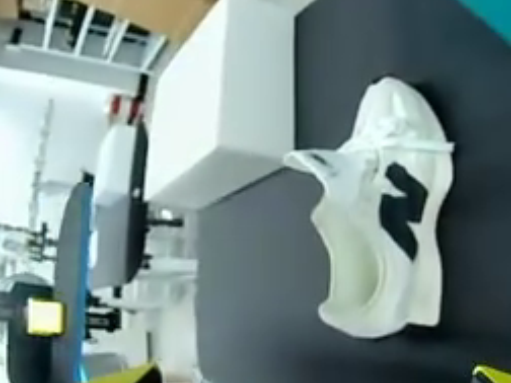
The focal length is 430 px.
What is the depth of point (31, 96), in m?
4.053
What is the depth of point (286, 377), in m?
0.644
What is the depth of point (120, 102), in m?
4.816
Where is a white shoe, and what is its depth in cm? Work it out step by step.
Position in the image: (386, 181)
Opposite edges: (313, 222), (444, 194)
Span in the image = √((444 − 313)² + (222 − 194)²) = 134 px
Actual span ≈ 14.2 cm
Distance from the camera = focal length × actual span ÷ span in the image = 430 × 14.2 ÷ 134 = 45.6 cm
